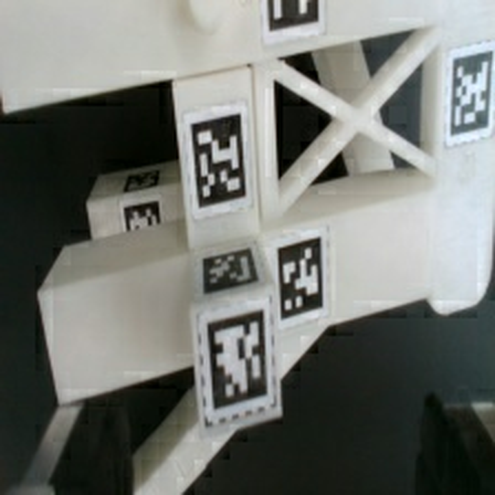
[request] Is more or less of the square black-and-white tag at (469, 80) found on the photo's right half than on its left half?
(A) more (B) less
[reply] (A) more
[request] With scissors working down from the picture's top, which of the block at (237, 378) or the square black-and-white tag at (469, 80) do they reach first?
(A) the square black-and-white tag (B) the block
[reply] (A) the square black-and-white tag
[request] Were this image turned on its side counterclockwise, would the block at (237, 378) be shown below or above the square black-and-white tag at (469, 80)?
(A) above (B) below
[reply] (B) below
